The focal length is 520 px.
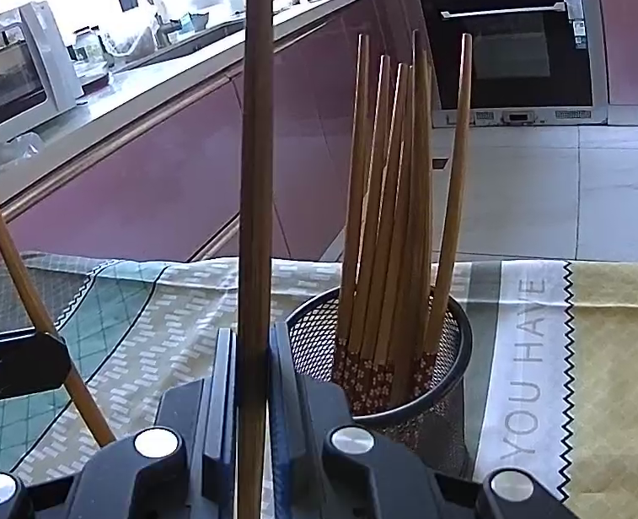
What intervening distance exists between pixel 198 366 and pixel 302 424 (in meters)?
0.294

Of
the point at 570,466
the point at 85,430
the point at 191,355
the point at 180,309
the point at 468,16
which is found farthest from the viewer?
the point at 468,16

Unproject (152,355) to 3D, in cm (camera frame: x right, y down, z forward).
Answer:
(-12.8, 7.6, 38.4)

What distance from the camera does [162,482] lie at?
0.236 feet

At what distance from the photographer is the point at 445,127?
242.2 centimetres

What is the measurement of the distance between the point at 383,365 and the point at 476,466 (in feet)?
0.272

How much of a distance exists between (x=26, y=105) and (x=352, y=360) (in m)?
0.886

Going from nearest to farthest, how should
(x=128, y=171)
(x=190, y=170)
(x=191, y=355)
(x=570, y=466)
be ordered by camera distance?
(x=570, y=466) → (x=191, y=355) → (x=128, y=171) → (x=190, y=170)

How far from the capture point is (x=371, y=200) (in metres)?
0.235

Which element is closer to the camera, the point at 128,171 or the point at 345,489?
the point at 345,489

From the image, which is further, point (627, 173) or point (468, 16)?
point (468, 16)

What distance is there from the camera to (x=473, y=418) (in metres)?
0.276

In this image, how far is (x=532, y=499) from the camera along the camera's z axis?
0.067m

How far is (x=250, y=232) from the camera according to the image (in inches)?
3.91

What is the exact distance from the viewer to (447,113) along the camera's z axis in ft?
7.816

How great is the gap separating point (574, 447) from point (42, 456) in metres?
0.340

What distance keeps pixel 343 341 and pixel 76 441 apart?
21.4 centimetres

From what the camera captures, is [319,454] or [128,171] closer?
[319,454]

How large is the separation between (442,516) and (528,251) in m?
1.599

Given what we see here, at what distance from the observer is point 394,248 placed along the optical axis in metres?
0.234

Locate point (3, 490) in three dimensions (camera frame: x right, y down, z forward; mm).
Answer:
(-44, 35, 60)

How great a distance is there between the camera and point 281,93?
1324 mm

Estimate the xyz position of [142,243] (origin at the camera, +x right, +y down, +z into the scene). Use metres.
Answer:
(-0.335, -0.028, 0.946)
